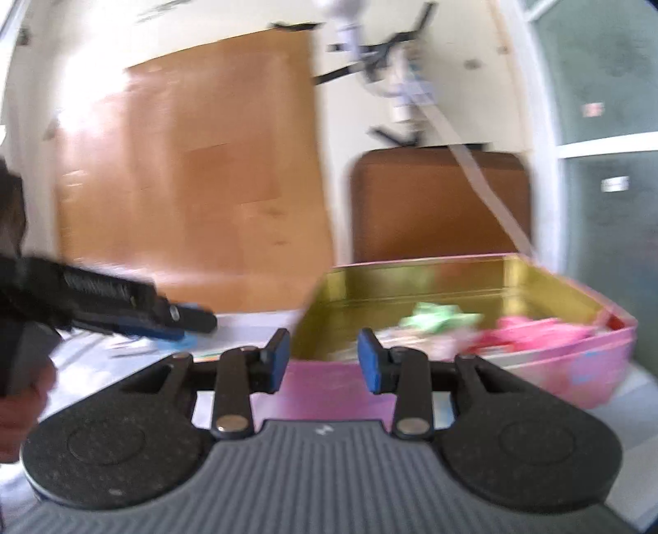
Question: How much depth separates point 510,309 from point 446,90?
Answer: 83 millimeters.

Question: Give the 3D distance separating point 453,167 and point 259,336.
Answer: 423 millimeters.

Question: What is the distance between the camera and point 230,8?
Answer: 468 millimeters.

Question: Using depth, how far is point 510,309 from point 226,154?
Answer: 555 millimeters.

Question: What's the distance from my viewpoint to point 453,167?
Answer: 485 millimeters.

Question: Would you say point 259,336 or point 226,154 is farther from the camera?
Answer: Point 226,154.

